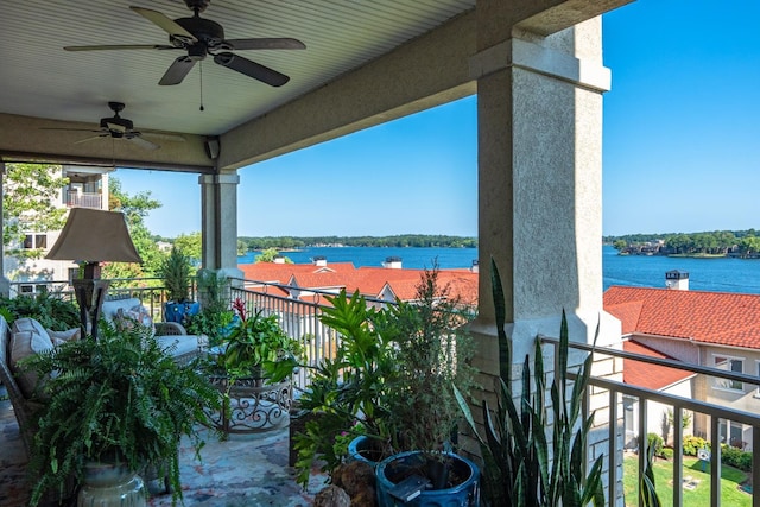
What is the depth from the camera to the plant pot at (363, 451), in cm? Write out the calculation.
Edge pixels: (346, 451), (380, 451)
Physical span across the view ≈ 14.6 cm
Span in the image = 380 − 346 = 34 px
Focal length ≈ 510 px
Distance from the camera = focal length × physical span ÷ span in the image = 510 × 14.6 ÷ 34 = 219.0 cm
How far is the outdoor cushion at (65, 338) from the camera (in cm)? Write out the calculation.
Edge pixels: (49, 337), (80, 335)
Physical span across the view ≈ 23.5 cm
Span in the image = √((80 − 49)² + (337 − 335)²) = 31 px
Distance from the camera = focal length × physical span ÷ span in the image = 510 × 23.5 ÷ 31 = 386.6 cm
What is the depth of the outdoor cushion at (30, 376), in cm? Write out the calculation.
Edge pixels: (35, 332), (22, 392)
Physical span across the view ≈ 29.1 cm
Span in the image = √((35 − 22)² + (392 − 332)²) = 61 px
Distance from the camera = focal length × physical span ÷ span in the image = 510 × 29.1 ÷ 61 = 243.3 cm
